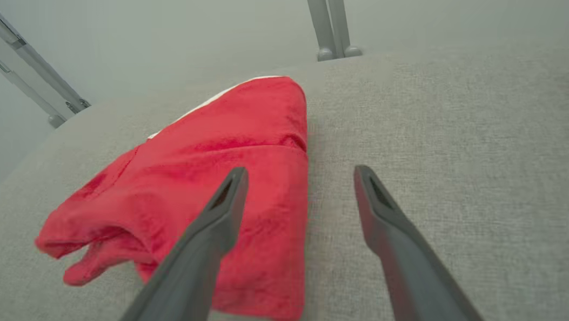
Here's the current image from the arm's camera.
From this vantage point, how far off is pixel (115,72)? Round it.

It's about 90 cm away.

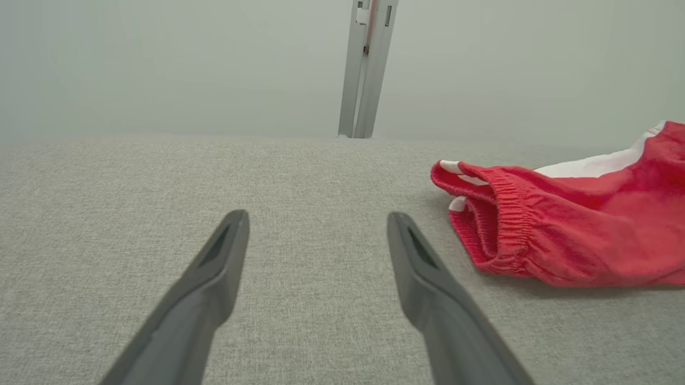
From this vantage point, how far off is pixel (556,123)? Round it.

It's about 85 cm away.

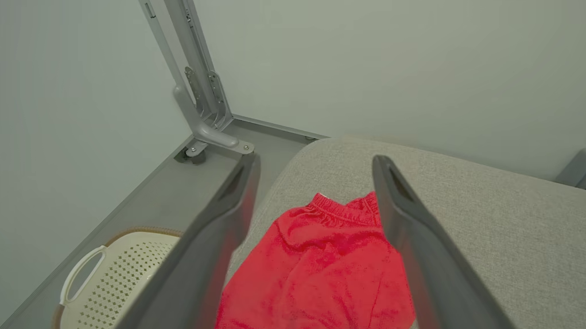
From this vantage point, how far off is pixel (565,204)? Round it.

It's about 32 cm away.

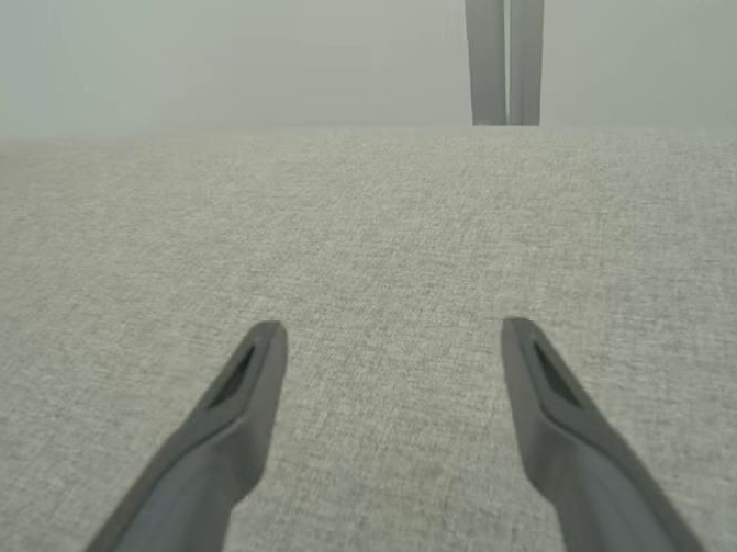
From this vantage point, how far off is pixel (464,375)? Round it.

It's about 15 cm away.

